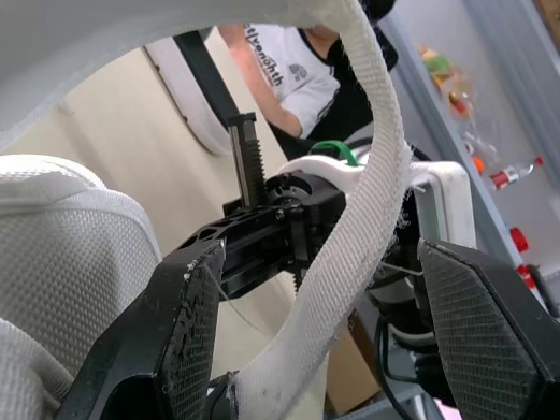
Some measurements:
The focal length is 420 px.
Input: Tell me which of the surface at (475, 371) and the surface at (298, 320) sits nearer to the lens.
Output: the surface at (475, 371)
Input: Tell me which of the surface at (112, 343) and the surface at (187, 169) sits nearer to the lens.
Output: the surface at (112, 343)
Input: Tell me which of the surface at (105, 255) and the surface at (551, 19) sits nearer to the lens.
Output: the surface at (105, 255)
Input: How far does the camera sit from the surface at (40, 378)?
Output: 2.5 inches
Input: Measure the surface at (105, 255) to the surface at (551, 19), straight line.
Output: 54.2 inches
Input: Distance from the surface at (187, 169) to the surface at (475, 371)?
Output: 10.5 inches
